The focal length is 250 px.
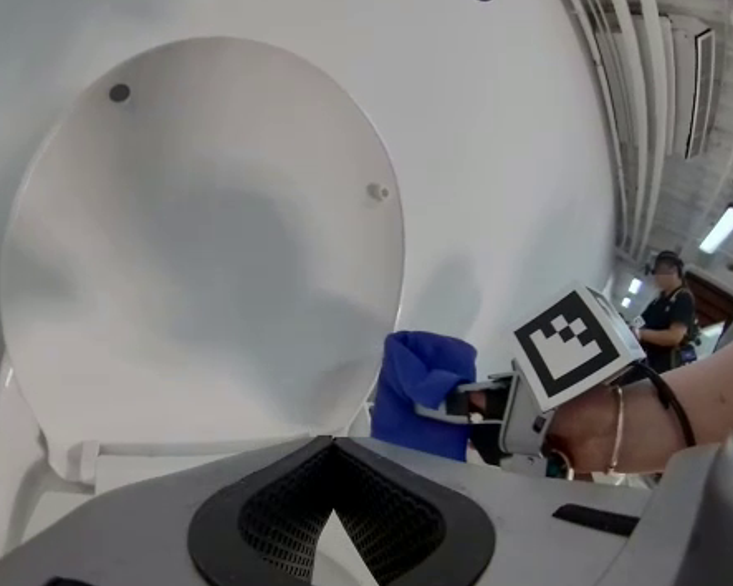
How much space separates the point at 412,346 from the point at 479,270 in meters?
0.938

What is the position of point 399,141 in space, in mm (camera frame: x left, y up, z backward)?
(-96, 402, -625)

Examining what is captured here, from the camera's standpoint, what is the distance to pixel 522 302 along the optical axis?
1476 mm

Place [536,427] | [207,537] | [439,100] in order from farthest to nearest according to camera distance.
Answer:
1. [439,100]
2. [536,427]
3. [207,537]

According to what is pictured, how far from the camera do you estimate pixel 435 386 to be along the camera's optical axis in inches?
8.61

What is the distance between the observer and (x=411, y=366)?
0.788ft

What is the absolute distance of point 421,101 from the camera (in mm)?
611

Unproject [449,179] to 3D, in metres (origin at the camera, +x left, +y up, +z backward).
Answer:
(-0.269, 0.362, -0.774)

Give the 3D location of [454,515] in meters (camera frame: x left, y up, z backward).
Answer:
(-0.025, -0.057, -0.051)

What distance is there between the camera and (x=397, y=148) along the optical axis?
0.631 m

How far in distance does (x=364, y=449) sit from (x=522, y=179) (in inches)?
50.62

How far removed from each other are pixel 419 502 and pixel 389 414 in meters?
0.201

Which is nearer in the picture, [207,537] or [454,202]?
[207,537]

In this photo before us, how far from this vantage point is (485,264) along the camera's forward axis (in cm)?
107.5

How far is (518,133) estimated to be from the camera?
895mm

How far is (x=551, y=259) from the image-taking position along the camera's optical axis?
152.7 centimetres

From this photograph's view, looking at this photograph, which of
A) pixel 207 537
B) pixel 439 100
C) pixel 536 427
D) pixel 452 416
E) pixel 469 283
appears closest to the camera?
pixel 207 537

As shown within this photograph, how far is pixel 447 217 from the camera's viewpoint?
32.85 inches

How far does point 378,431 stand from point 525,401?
150 mm

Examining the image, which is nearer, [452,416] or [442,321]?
[452,416]

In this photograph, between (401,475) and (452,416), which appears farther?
(452,416)

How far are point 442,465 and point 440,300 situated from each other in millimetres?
953

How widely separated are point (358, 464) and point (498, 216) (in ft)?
3.755
